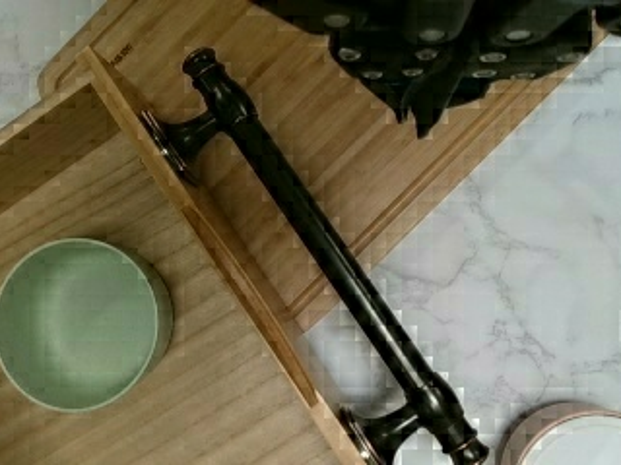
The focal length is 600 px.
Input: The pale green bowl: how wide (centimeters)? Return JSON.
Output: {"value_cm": 11.5}
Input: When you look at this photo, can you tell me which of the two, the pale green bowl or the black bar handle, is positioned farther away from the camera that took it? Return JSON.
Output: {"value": "pale green bowl"}
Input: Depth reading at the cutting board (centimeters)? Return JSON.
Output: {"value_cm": 45.8}
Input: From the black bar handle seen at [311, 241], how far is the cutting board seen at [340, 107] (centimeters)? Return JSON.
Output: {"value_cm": 13.1}
